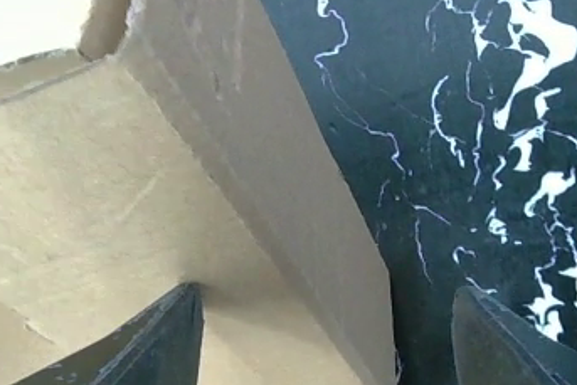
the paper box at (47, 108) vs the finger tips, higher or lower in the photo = higher
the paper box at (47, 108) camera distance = 11 cm
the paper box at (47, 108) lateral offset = 4 cm left
